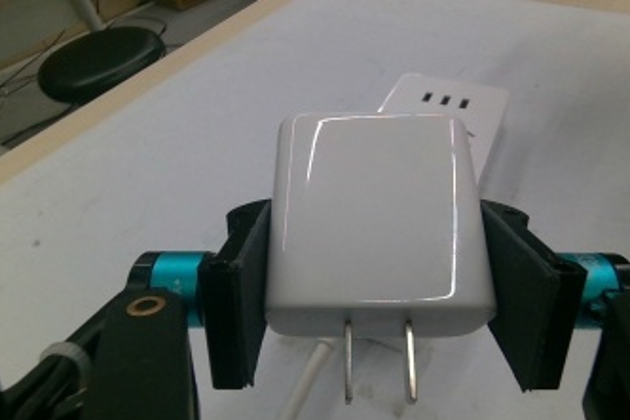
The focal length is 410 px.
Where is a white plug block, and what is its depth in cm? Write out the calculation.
Position in the image: (378, 265)
Opposite edges: (272, 226), (481, 226)
Span in pixels = 481 - 272 = 209 px
Physical span ≈ 4.9 cm
Distance from the camera = focal length · physical span / span in pixels = 410 · 4.9 / 209 = 9.6 cm
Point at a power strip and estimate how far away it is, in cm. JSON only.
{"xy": [424, 94], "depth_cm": 31.6}
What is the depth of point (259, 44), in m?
0.462
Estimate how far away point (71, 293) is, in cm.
26.2
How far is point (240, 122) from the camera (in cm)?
36.7
